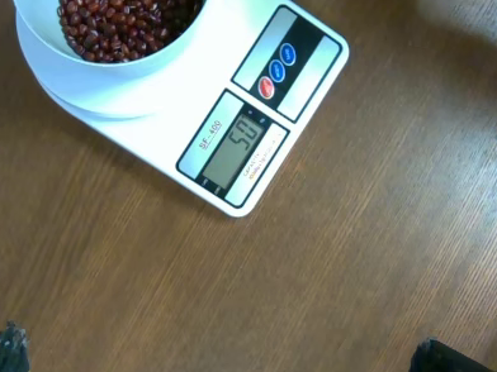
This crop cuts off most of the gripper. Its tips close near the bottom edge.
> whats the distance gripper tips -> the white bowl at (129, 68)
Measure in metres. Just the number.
0.199
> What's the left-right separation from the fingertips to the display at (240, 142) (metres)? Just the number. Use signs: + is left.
-0.011
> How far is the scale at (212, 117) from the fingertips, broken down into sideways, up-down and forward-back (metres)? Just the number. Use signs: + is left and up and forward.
0.009, 0.006, 0.220
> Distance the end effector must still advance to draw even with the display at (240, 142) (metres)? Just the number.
0.214
